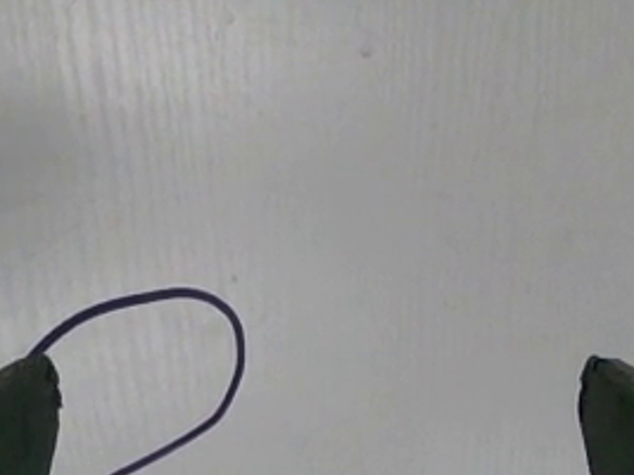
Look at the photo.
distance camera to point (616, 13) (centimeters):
34.2
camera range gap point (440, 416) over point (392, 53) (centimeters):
5.3
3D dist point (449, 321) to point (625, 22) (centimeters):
12.9
